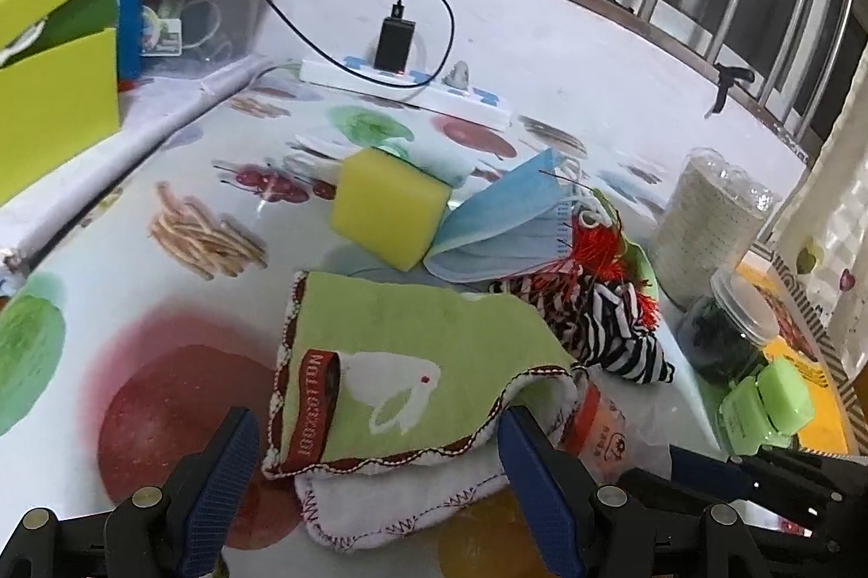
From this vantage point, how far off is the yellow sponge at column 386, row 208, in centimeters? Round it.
About 22 cm.
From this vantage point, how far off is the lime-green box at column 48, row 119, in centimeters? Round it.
About 21 cm.
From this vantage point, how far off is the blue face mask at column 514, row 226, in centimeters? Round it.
About 20 cm.
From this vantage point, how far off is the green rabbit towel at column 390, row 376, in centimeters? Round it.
About 15 cm.
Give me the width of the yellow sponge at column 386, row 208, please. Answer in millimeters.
Approximately 59 mm.
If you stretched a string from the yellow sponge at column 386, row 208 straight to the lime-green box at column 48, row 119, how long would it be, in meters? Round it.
It's about 0.26 m.
